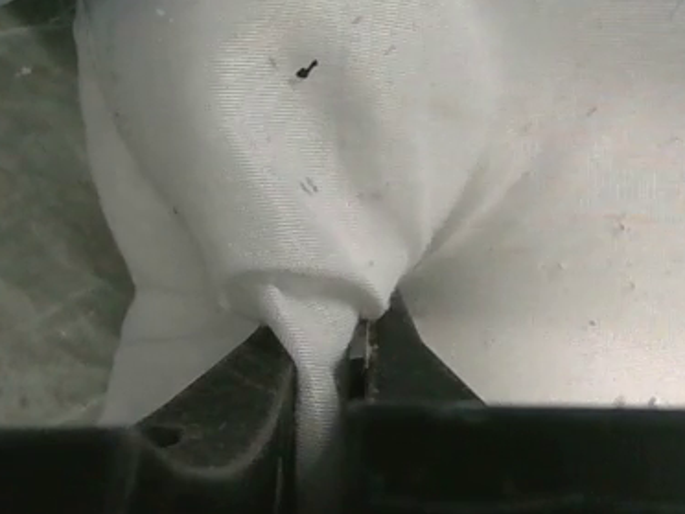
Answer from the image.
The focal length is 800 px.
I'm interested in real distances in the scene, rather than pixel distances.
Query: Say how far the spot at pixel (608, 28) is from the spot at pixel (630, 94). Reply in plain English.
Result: Between the spot at pixel (608, 28) and the spot at pixel (630, 94), the distance is 0.015m.
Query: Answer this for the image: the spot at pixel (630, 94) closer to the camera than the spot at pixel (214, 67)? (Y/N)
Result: N.
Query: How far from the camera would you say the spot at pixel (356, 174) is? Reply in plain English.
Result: The estimated depth of the spot at pixel (356, 174) from the camera is 0.128m.
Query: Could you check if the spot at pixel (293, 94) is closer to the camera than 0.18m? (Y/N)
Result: Y.
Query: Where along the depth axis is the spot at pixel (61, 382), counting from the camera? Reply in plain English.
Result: The estimated depth of the spot at pixel (61, 382) from the camera is 0.225m.
